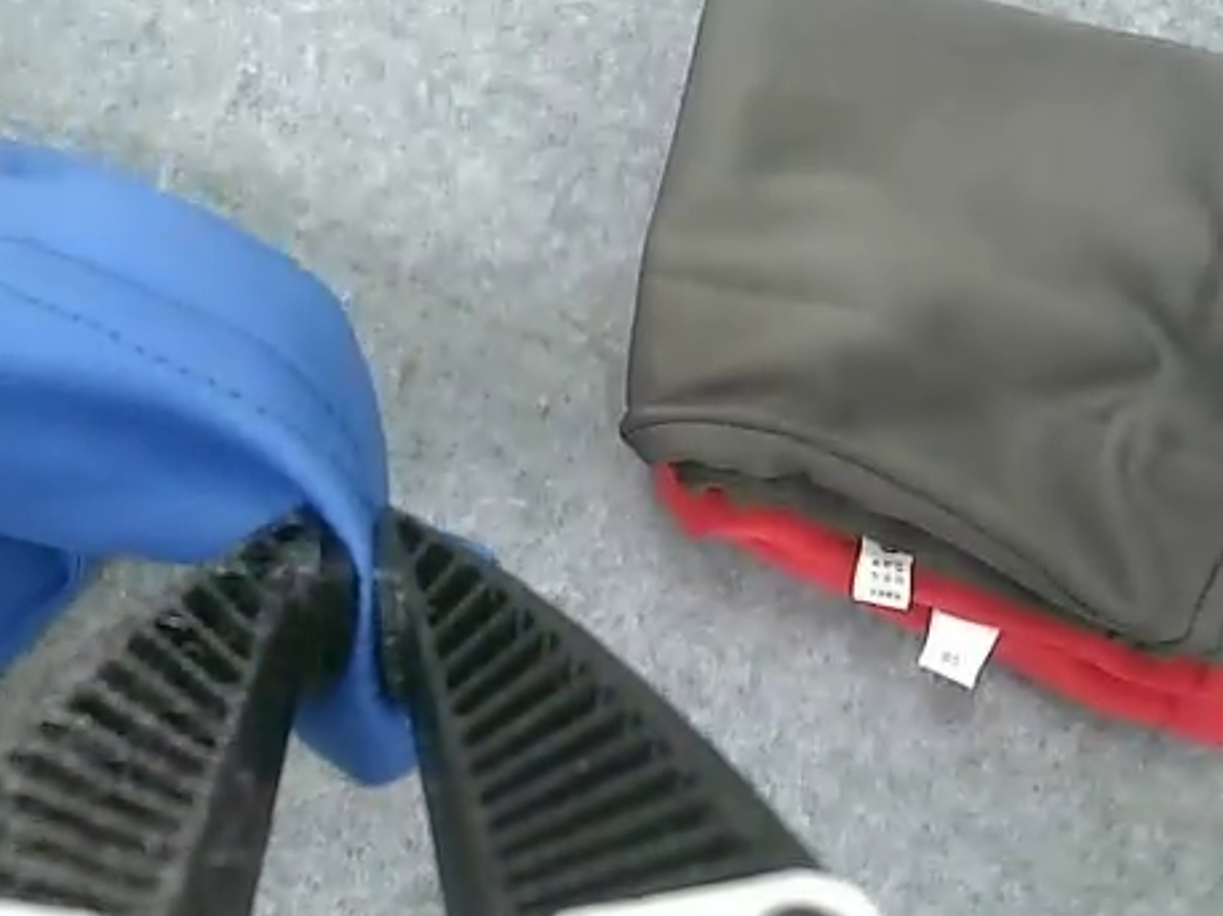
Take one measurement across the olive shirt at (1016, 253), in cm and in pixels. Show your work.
Actual size: about 13.8 cm
Endpoints: (933, 565), (1077, 26)
Size in pixels = sqrt((1077 - 933)^2 + (565 - 26)^2) = 558 px
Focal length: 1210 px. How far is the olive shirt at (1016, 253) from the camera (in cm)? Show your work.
Distance from the camera = focal length * actual size / size in pixels = 1210 * 13.8 / 558 = 29.9 cm
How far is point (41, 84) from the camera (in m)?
0.32
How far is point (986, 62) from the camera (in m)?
0.30
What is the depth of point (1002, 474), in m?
0.28
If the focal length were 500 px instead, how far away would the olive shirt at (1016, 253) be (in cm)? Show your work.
Distance from the camera = focal length * actual size / size in pixels = 500 * 13.8 / 558 = 12.4 cm
